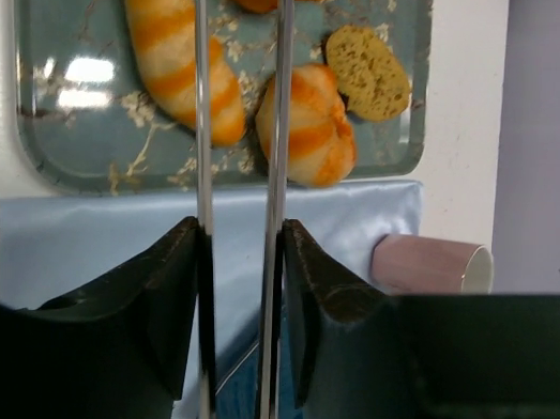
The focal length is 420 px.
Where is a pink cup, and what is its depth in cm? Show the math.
Location: (410, 264)
Edges: (373, 262), (493, 267)
Span in the image = sqrt((493 - 373)**2 + (267 - 262)**2) = 120 px
Real span ~ 12.7 cm
Distance = focal length * real span / span in the image = 420 * 12.7 / 120 = 44.5 cm
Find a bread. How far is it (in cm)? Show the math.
Location: (373, 79)
Edges: (346, 26), (389, 118)
Span in the image = sqrt((389 - 346)**2 + (118 - 26)**2) = 102 px
Real span ~ 10.3 cm
Distance = focal length * real span / span in the image = 420 * 10.3 / 102 = 42.4 cm
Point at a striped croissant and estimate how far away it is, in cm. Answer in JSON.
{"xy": [161, 8], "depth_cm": 25.6}
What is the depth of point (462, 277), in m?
0.41
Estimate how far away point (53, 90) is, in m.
0.25
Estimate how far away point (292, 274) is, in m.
0.11
